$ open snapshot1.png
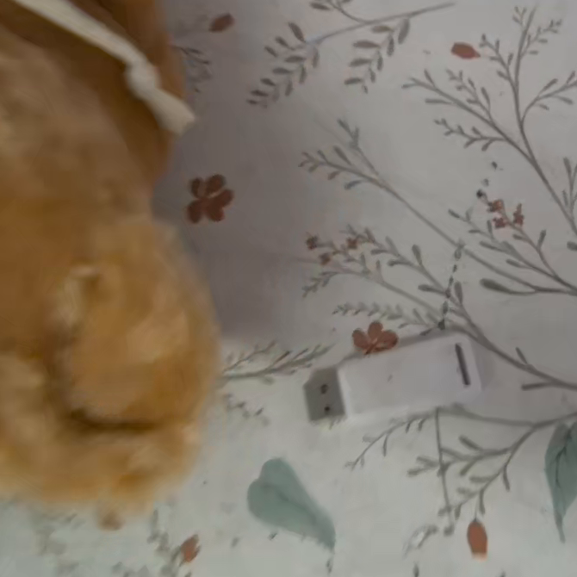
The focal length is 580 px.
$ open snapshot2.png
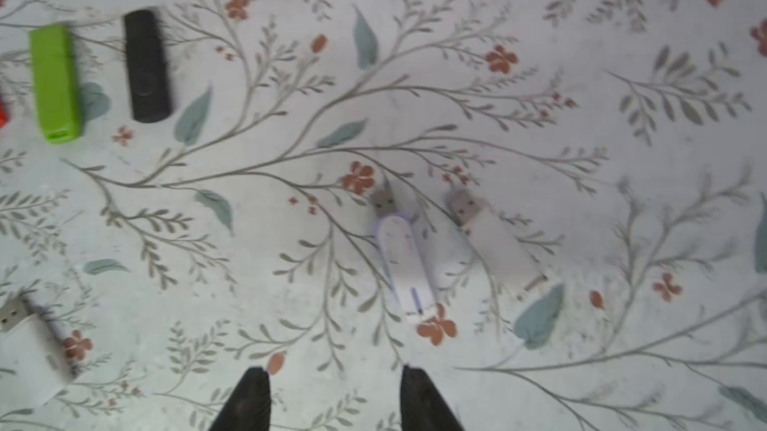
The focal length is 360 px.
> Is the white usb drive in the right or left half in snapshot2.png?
left
